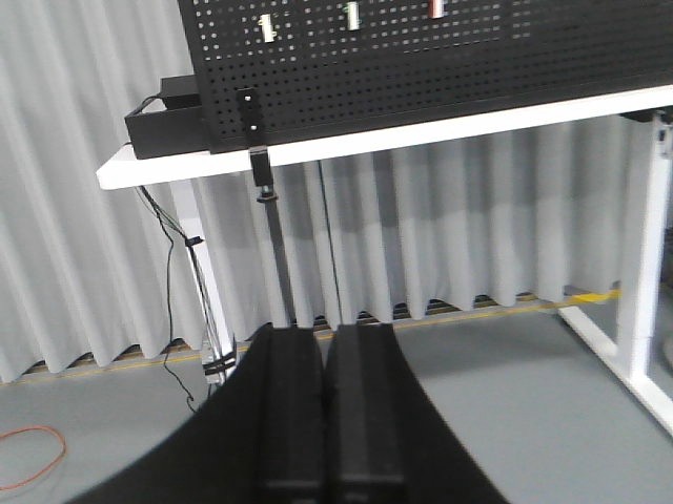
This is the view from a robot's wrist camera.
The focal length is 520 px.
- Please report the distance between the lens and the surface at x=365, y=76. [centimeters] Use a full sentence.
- Relative to the camera, the surface at x=365, y=76 sits at a depth of 80.7 centimeters.
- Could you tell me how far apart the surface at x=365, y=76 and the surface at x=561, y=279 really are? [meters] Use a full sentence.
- The straight-line distance between the surface at x=365, y=76 and the surface at x=561, y=279 is 1.249 meters.
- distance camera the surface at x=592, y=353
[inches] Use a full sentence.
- The distance between the lens and the surface at x=592, y=353 is 60.1 inches.
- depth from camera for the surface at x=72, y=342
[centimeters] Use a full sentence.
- The surface at x=72, y=342 has a depth from the camera of 177.6 centimeters.
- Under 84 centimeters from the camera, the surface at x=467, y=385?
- no
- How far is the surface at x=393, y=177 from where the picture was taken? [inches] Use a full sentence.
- Relative to the camera, the surface at x=393, y=177 sits at a depth of 62.8 inches.
